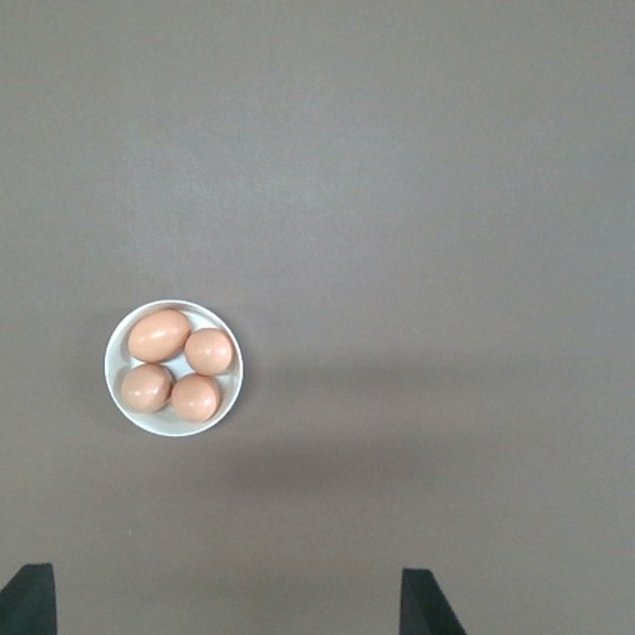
Query: Could the robot's hand less easily wrap fully around the bowl located at 119,360 than around the egg located at 158,334?
Result: yes
Query: Would a positive result for the width of the bowl located at 119,360 minus the width of the egg located at 158,334 indicate a calculation mistake?
Result: no
Query: To centre the egg located at 158,334 in a zoomed-in view, which direction should the image itself be dragged, right or left?
Result: right
Query: To centre the egg located at 158,334 in the photo, should the camera be panned right or left?
Result: left
